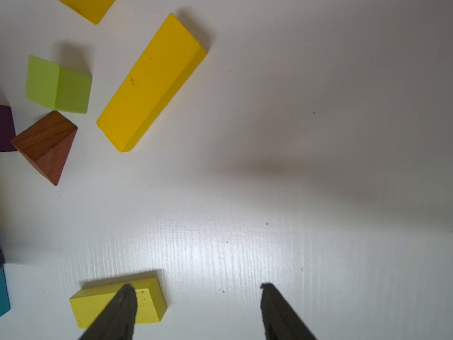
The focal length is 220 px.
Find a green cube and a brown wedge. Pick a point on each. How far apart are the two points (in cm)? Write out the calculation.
Green cube: at (59, 84), depth ≈ 15.5 cm
Brown wedge: at (45, 144), depth ≈ 17.5 cm
Difference across the image ≈ 4.5 cm
Depth difference = 17.5 - 15.5 = 2.0 cm
Total distance = √(difference across the image² + depth difference²) = √(4.5² + 2.0²) = 4.9 cm
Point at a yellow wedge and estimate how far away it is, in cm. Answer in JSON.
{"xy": [84, 0], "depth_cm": 14.9}
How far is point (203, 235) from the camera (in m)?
0.17
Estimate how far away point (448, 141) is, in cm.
12.0
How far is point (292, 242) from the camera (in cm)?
15.0
